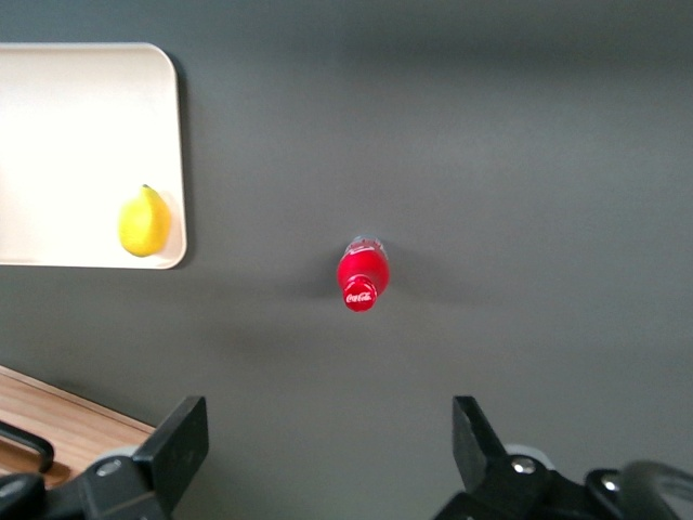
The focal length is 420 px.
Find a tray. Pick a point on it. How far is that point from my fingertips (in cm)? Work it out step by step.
Where the fingertips would meet: at (325, 403), depth ≈ 15.5 cm
Tray: at (90, 127), depth ≈ 50.5 cm
Ahead = object depth - fingertip depth = 50.5 - 15.5 = 35.0 cm
Right of the fingertips ≈ -30.9 cm
Down from the fingertips ≈ -21.6 cm
Distance = sqrt(ahead^2 + right^2 + down^2) = sqrt(35.0^2 + (-30.9)^2 + (-21.6)^2) = 51.4 cm
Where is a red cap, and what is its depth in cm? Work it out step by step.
Location: (360, 291)
Opposite edges: (360, 275), (360, 311)
Size in pixels = 311 - 275 = 36 px
Real size ≈ 2.9 cm
Depth = focal length * real size / size in pixels = 420 * 2.9 / 36 = 33.8 cm
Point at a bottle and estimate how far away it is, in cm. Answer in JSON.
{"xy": [362, 270], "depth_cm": 36.4}
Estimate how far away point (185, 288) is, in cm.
53.7
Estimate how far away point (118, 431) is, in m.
0.54
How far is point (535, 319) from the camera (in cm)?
51.8
